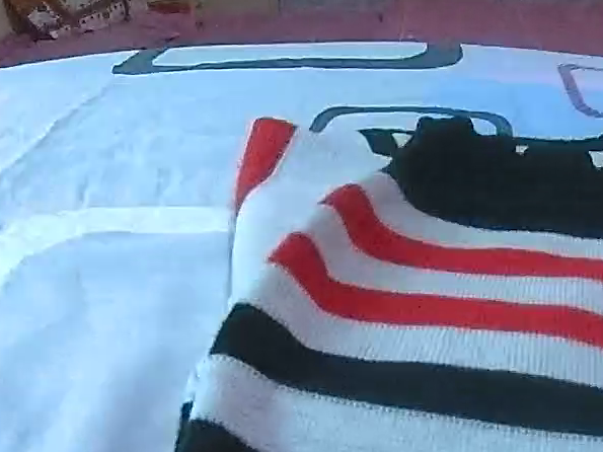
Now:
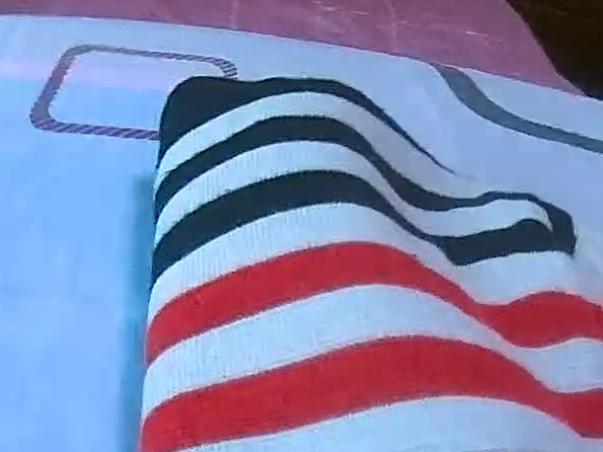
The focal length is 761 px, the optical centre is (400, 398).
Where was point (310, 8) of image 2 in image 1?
out of view
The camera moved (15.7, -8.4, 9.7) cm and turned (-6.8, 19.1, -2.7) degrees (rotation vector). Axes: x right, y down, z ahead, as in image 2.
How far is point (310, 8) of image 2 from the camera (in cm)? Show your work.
In image 1: out of view, so can't triangulate
Depth by eye ≈ 114.5 cm
